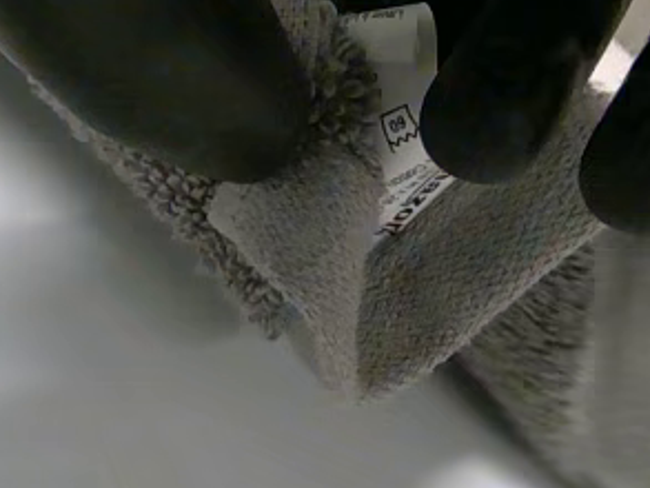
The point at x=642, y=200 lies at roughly 0.105 metres from the camera.
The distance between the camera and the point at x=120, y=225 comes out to 0.166 metres.
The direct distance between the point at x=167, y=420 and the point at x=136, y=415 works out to 0.005 metres.
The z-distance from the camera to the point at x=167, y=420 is 0.142 metres.
